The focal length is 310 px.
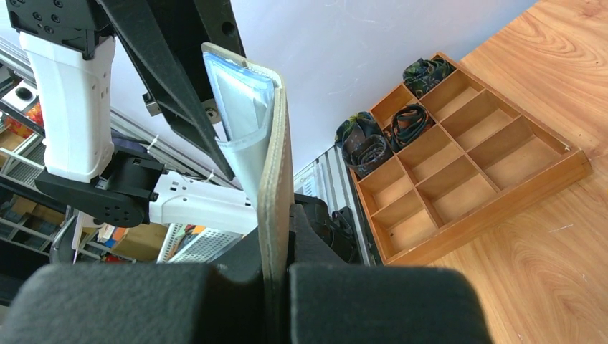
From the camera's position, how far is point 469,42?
0.611 meters

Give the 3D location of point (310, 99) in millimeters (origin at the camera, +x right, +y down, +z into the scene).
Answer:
(21, -158, 689)

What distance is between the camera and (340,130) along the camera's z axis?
0.657 m

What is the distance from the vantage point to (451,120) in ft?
1.601

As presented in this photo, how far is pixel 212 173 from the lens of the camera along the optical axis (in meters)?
0.783

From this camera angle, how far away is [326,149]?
782 mm

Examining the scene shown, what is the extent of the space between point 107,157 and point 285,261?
0.386m

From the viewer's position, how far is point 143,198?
39.3 centimetres

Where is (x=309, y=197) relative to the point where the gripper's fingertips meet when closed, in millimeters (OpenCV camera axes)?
(19, 23, 338)

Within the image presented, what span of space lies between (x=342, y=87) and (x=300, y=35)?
143mm

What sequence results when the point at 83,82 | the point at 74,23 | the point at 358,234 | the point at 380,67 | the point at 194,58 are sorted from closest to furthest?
the point at 194,58
the point at 74,23
the point at 83,82
the point at 358,234
the point at 380,67

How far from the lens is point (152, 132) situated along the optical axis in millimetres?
716

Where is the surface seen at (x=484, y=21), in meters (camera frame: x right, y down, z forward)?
(0.351, -0.286, 0.586)

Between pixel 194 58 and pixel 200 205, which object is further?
pixel 200 205

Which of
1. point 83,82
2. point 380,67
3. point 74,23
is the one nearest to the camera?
point 74,23

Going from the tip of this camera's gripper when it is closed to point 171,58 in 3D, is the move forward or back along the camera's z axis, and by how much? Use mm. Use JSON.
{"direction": "forward", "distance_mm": 23}

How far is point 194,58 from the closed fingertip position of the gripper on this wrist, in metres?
0.116

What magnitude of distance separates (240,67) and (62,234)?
583mm

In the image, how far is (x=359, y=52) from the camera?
2.050 feet

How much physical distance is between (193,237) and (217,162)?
739 mm

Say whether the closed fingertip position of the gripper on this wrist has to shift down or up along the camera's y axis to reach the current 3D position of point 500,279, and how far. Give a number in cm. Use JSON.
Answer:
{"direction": "down", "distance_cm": 10.8}

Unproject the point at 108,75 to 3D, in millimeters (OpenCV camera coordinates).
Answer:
(-199, -98, 316)

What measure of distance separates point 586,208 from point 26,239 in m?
5.153

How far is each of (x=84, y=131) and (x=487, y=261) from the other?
0.489 m

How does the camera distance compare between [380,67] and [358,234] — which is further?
[380,67]

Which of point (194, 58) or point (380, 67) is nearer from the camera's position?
point (194, 58)

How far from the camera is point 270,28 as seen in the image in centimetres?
59.0
